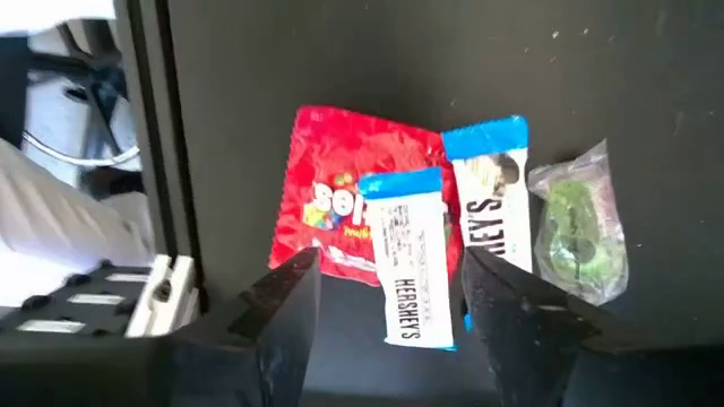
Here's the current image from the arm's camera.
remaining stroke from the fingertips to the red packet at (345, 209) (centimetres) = 5
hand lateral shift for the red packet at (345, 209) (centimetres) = 2 to the left
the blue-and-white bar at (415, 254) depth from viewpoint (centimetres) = 16
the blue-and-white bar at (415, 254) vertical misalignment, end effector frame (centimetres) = 2 down
